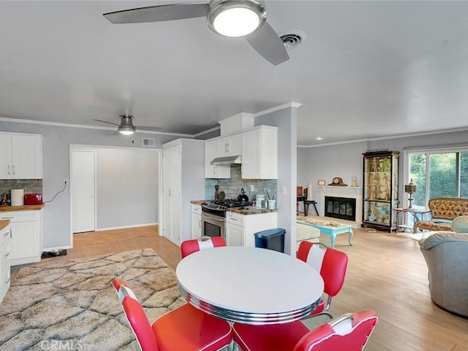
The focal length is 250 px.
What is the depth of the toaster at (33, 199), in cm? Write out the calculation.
Opposite edges: (23, 199), (42, 198)
True size ≈ 33.0 cm
Size in the image = sqrt((42 - 23)^2 + (199 - 198)^2) = 19 px
Depth = focal length * true size / size in the image = 250 * 33.0 / 19 = 434.2 cm
